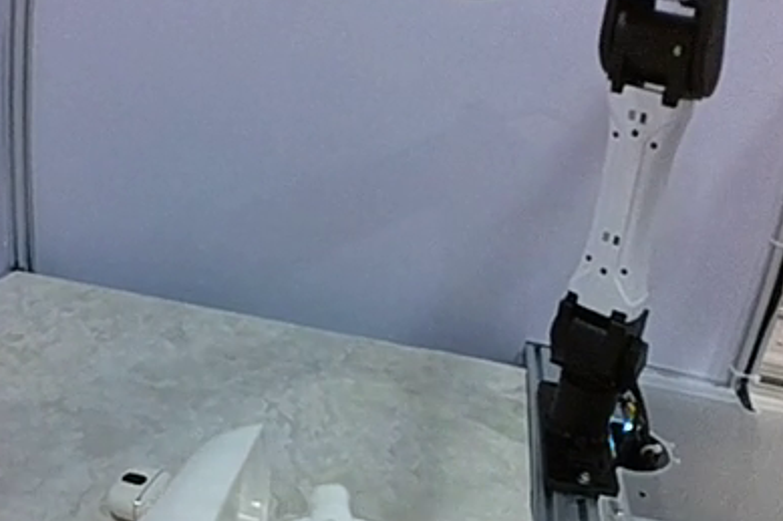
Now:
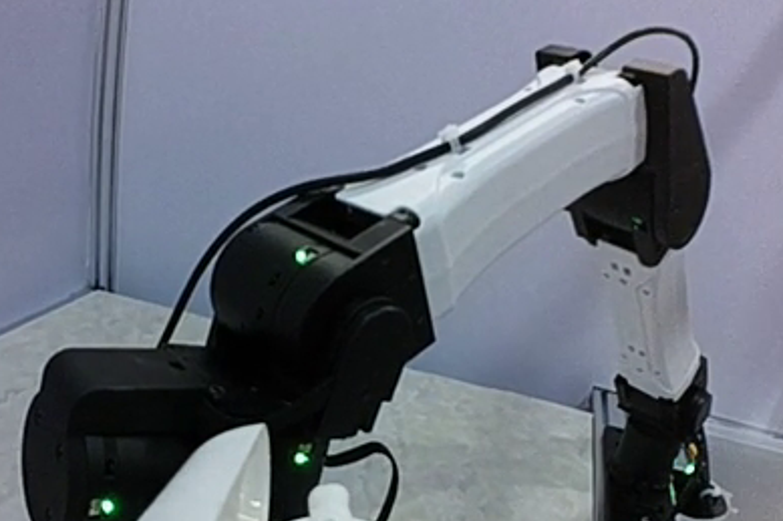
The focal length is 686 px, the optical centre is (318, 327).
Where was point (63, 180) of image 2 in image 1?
out of view
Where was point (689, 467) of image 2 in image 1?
[626, 424]
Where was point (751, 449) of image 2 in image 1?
[691, 398]
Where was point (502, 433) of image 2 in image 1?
[432, 393]
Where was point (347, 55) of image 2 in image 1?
[258, 15]
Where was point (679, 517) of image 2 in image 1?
[620, 471]
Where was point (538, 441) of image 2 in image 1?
[470, 400]
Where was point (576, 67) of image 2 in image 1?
moved
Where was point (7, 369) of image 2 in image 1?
out of view
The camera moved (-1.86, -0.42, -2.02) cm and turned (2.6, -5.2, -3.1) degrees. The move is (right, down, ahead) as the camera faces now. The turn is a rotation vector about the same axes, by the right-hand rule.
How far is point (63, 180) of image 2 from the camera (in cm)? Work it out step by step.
Match in image 1: out of view, so can't triangulate
Depth by eye ≈ 90.4 cm
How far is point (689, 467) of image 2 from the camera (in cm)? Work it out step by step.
Match in image 1: (626, 424)
Lens distortion: too large to triangulate
Depth by eye ≈ 59.9 cm
